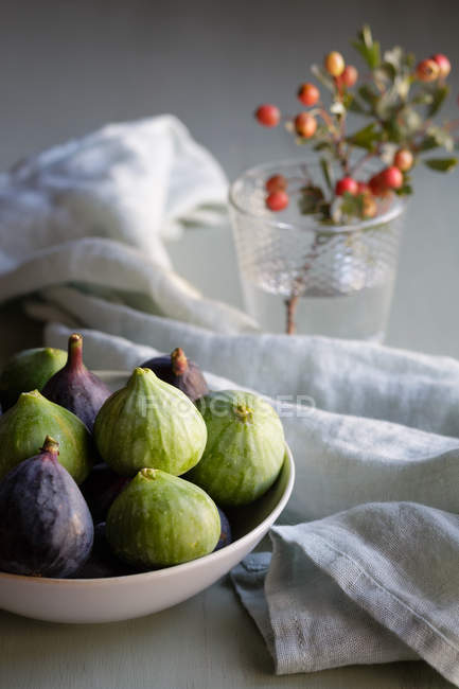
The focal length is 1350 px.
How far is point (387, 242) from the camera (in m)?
0.859
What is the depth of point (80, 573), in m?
0.585
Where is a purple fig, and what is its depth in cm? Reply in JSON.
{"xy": [77, 386], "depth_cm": 63.7}
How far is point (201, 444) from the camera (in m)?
0.607
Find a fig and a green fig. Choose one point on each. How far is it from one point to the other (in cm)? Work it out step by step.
Fig: pixel (161, 520), depth ≈ 57.3 cm
Green fig: pixel (239, 447), depth ≈ 61.9 cm
Gap in the image plane ≈ 4.3 cm
Depth gap = 61.9 - 57.3 = 4.6 cm
Straight-line distance = √(gap in the image plane² + depth gap²) = √(4.3² + 4.6²) = 6.3 cm
